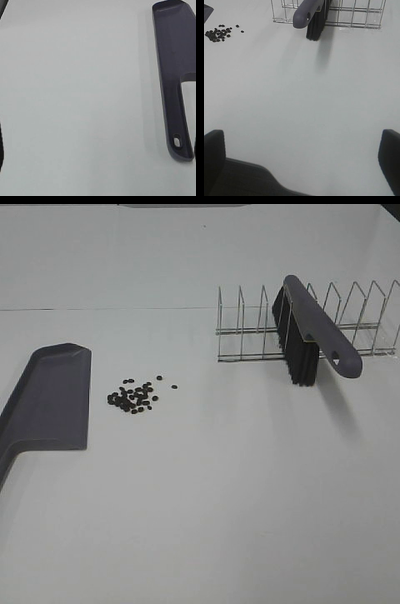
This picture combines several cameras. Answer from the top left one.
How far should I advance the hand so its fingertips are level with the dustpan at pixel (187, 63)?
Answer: Projected onto the approach axis, the distance from the fingertips to the dustpan at pixel (187, 63) comes to 0.333 metres.
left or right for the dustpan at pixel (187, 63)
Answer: To center on the dustpan at pixel (187, 63), the arm must translate right.
